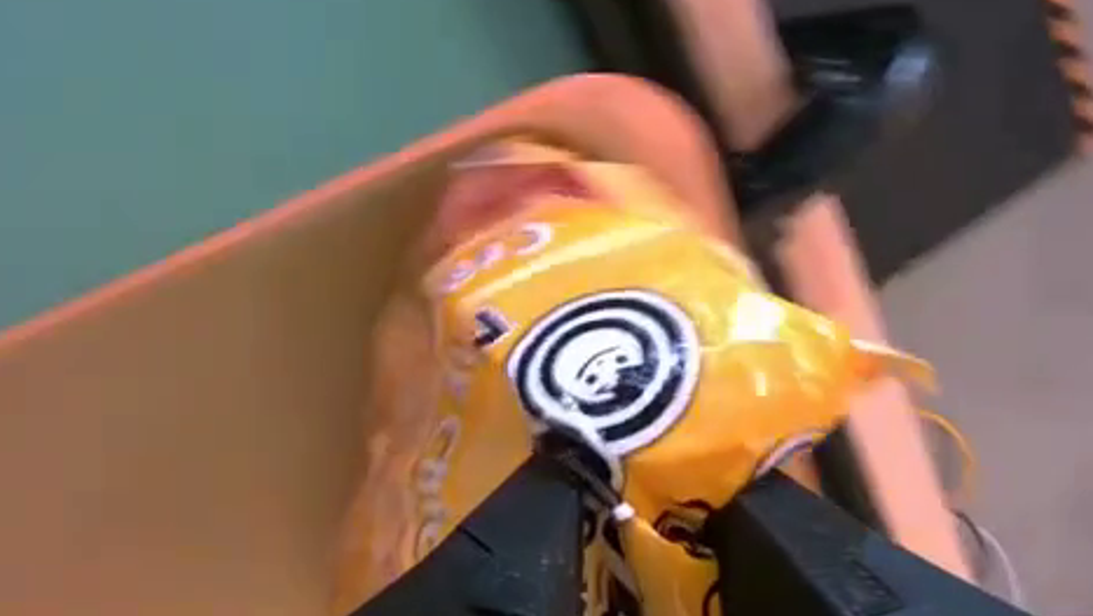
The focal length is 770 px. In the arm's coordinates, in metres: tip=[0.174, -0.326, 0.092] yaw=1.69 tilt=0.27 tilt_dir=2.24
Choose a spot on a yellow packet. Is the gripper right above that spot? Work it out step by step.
Yellow packet: pixel (612, 434)
Where the gripper would land: (540, 347)
Error right in the picture ~ -0.012 m (measured in the arm's xy plane; from this camera angle, the point appears right of the landing spot)
Error up in the picture ~ 0.012 m (measured in the arm's xy plane; from this camera angle, the point appears below the landing spot)
Picture right, in the arm's axes = (cos(yaw), sin(yaw)) = (cos(1.69), sin(1.69)) = (-0.119, 0.993)
Picture up, in the arm's axes = (-sin(yaw), cos(yaw)) = (-0.993, -0.119)
Move = error right * picture right + error up * picture up = -0.012 * (-0.119, 0.993) + 0.012 * (-0.993, -0.119) = (-0.010, -0.013) m
Target = tip + move = (0.174, -0.326) + (-0.010, -0.013) = (0.164, -0.339) m
Distance to move = sqrt((-0.010)**2 + (-0.013)**2) = 0.016 m
Lined up (within 0.02 m)? 0.016 < 0.02, so yes
